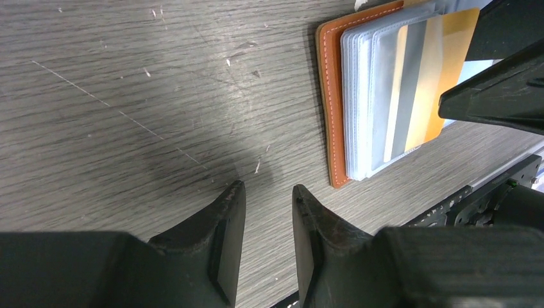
Question: Not the pixel distance, the real one: how far is the surface at [226, 233] from the surface at [162, 101]? No need to be exact. Spell it out.
Answer: six centimetres

Question: Figure out whether the surface at [335, 220] or the surface at [162, 101] is nearer the camera.
Answer: the surface at [335, 220]

Question: Is the gap between the camera and the surface at [278, 16] smaller than 6 centimetres? Write 1 for yes and 0 for no.
Answer: 0

Question: how far away is the surface at [17, 156] from the camera in this shot
No need to be exact. Spell it out.
Answer: ten centimetres

Question: Depth-wise, how much farther is the surface at [434, 197] than the surface at [226, 233]? No need to be exact. Spell it out.
Answer: nineteen centimetres

Question: How far apart are the surface at [335, 220] and the surface at [17, 156] in real space, point to point? No need to be exact. Spell it out.
Answer: eleven centimetres

Question: At what distance from the camera does the surface at [337, 154] appear? No need to be exact. Spell it out.
Answer: seventeen centimetres

